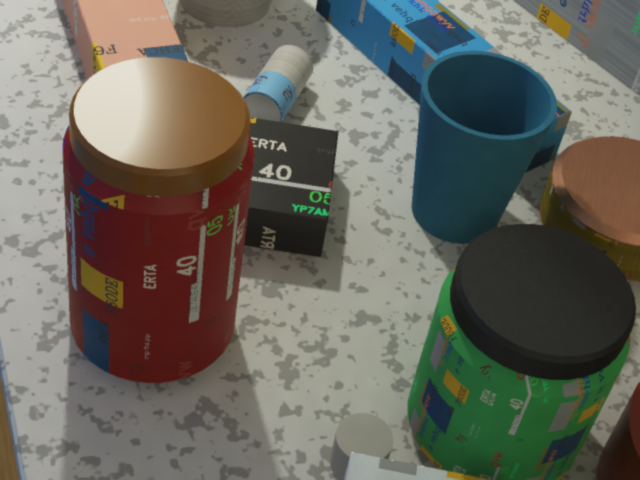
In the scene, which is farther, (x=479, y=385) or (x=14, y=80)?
(x=14, y=80)

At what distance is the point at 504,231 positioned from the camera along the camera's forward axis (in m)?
0.505

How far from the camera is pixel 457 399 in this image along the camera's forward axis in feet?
1.626

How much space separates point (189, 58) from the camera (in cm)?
71.9

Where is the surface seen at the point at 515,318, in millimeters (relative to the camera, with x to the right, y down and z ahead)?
(78, 31, 472)

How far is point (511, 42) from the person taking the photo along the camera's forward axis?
773mm

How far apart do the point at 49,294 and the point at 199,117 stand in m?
0.153

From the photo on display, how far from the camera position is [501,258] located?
1.620 feet

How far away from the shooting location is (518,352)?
46.2 cm

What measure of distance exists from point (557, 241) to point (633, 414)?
8.3cm

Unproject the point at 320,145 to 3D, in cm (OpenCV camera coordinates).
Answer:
(0.0, -5.1, 63.6)

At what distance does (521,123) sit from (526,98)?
1.4 cm

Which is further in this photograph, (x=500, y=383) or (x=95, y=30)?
(x=95, y=30)

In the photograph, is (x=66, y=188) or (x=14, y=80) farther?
(x=14, y=80)

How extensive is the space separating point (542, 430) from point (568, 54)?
13.91 inches

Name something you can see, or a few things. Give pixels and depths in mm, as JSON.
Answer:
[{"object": "battery", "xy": [279, 83], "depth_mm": 673}, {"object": "cup", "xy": [469, 160], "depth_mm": 585}]

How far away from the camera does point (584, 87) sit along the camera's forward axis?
0.749 m

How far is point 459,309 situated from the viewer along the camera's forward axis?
0.479 metres
